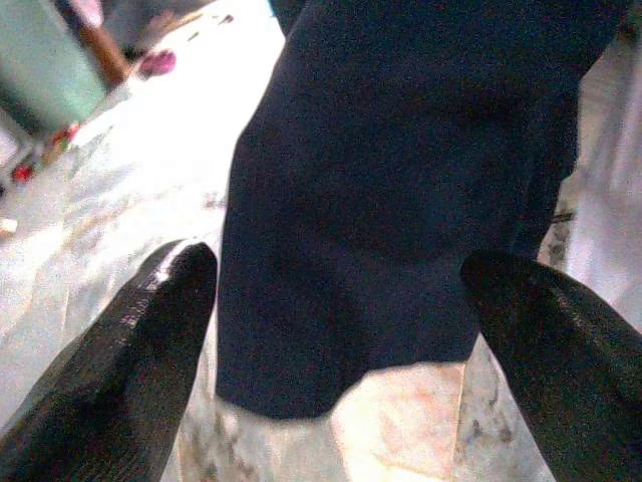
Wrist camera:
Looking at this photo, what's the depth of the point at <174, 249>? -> Around 95 mm.
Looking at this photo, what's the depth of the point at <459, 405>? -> Around 741 mm.
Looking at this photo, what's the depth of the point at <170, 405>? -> Around 76 mm.
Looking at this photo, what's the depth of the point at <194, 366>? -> Around 90 mm.
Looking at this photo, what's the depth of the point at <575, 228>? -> Around 894 mm.
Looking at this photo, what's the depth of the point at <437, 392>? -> Around 760 mm.
